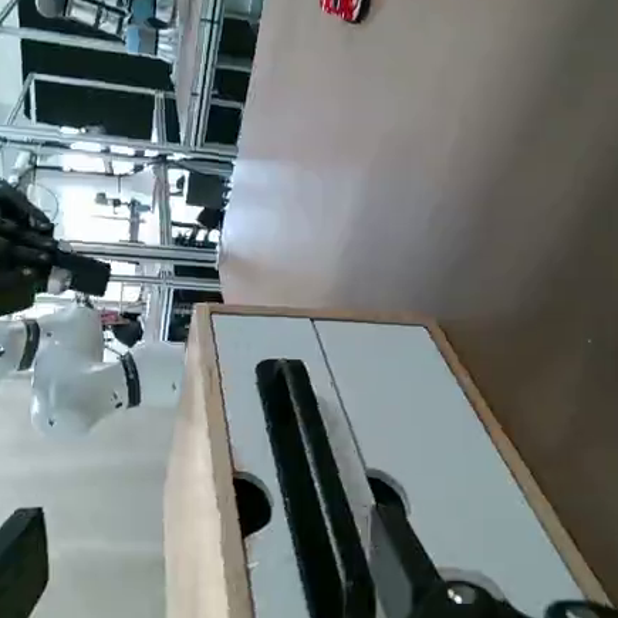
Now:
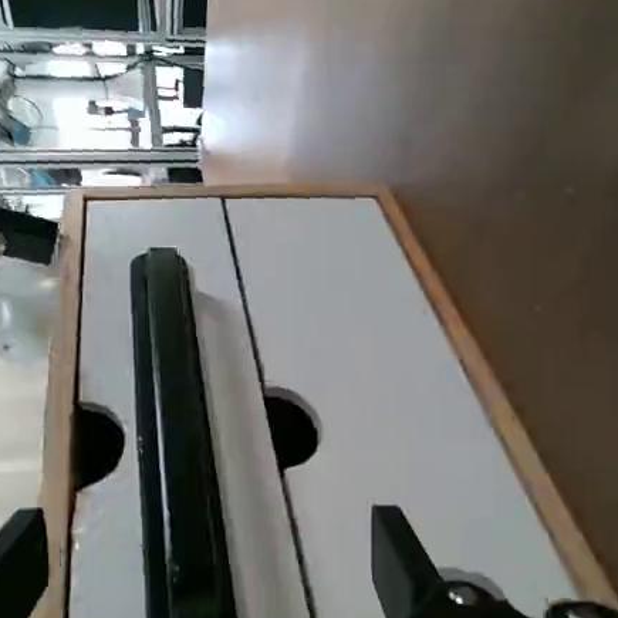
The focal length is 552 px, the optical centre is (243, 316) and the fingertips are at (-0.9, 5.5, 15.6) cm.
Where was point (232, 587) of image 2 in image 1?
[373, 593]
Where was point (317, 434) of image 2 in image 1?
[404, 503]
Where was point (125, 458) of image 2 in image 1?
[275, 514]
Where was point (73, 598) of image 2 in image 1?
[257, 611]
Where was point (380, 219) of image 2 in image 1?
[430, 345]
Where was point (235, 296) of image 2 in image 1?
[333, 397]
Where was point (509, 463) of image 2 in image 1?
[538, 522]
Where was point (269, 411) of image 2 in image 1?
[370, 483]
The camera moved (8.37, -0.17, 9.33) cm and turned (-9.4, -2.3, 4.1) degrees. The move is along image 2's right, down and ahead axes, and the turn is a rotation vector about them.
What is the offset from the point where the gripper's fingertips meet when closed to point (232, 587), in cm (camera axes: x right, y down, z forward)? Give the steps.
Match in image 1: (373, 593)
Lens distortion: small
With the camera's turn undone = (373, 593) rotated by (9.4, 2.3, -4.1) degrees = (403, 480)
Shift in x = 403 - 232 = 171 px
Pixels from centre = 403 - 243 = 160 px
Depth = (focal length · move right - pixels from centre · move ahead) / shift = (552 · 8.37 - 160 · 9.33) / 171 = (4620.24 - 1492.8) / 171 = 3127.44 / 171 = 18.3 cm
Right of the camera = (x - centre x) · depth / focal length = (232 - 243) · 18.3 / 552 = -0.4 cm
Down from the camera = (y - centre y) · depth / focal length = (587 - 316) · 18.3 / 552 = 9.0 cm
From the fingertips = (right, down, depth) - fingertips = (-0.4, 9.0, 18.3) - (-0.9, 5.5, 15.6) = (0.5, 3.5, 2.7) cm
Is that point where the fingertips would close? no
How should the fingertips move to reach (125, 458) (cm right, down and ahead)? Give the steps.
Match in image 1: (275, 514)
Lens distortion: small
With the camera's turn undone = (275, 514) rotated by (9.4, 2.3, -4.1) degrees = (306, 414)
Shift in x = 306 - 125 = 181 px
Pixels from centre = 306 - 243 = 63 px
Depth = (focal length · move right - pixels from centre · move ahead) / shift = (552 · 8.37 - 63 · 9.33) / 181 = (4620.24 - 587.79) / 181 = 4032.45 / 181 = 22.3 cm
Right of the camera = (x - centre x) · depth / focal length = (125 - 243) · 22.3 / 552 = -4.8 cm
Down from the camera = (y - centre y) · depth / focal length = (458 - 316) · 22.3 / 552 = 5.7 cm
From the fingertips = (right, down, depth) - fingertips = (-4.8, 5.7, 22.3) - (-0.9, 5.5, 15.6) = (-3.9, 0.2, 6.7) cm
Is that point where the fingertips would close? no
